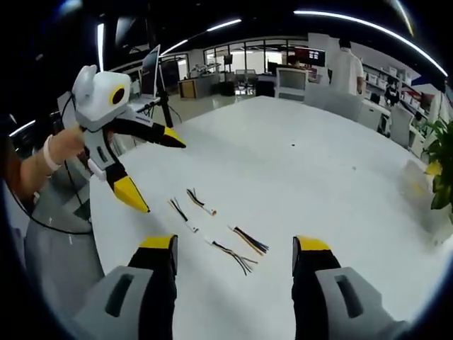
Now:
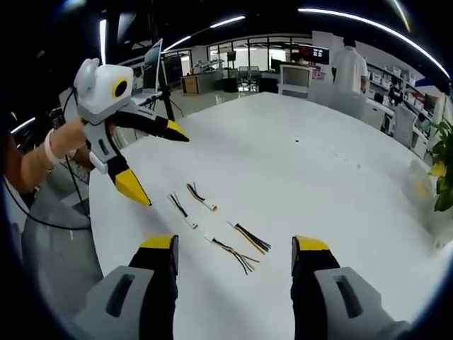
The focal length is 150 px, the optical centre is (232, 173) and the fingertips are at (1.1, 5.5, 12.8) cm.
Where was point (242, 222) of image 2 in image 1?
[240, 226]
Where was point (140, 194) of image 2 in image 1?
[138, 201]
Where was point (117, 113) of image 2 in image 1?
[114, 120]
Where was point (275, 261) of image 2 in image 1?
[274, 262]
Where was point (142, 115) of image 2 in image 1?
[139, 122]
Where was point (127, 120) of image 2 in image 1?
[125, 127]
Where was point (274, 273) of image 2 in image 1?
[273, 274]
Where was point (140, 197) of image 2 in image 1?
[138, 203]
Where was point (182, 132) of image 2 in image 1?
[178, 138]
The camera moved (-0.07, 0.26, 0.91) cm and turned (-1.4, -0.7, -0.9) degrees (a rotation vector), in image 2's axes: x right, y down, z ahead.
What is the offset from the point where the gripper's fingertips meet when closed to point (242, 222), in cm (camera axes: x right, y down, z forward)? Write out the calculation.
Same point in image 1: (240, 226)
Lens distortion: small
Corrected for the turn = (240, 226) rotated by (1.4, 0.7, 0.9) degrees = (241, 222)
Parallax in x = 241 − 242 = -1 px, too small to triangulate
Depth ≈ 23.8 cm
Right of the camera ≈ 1.7 cm
Down from the camera ≈ 8.3 cm
From the fingertips = (right, down, depth) − fingertips = (1.7, 8.3, 23.8) − (1.1, 5.5, 12.8) = (0.6, 2.8, 11.0) cm
Between the fingers? no
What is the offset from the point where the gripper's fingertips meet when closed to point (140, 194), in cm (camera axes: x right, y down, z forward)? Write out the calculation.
Same point in image 1: (138, 201)
Lens distortion: too large to triangulate
Depth ≈ 13.8 cm
Right of the camera ≈ -9.8 cm
Down from the camera ≈ 2.3 cm
From the fingertips = (right, down, depth) − fingertips = (-9.8, 2.3, 13.8) − (1.1, 5.5, 12.8) = (-10.9, -3.2, 1.0) cm
Between the fingers? no
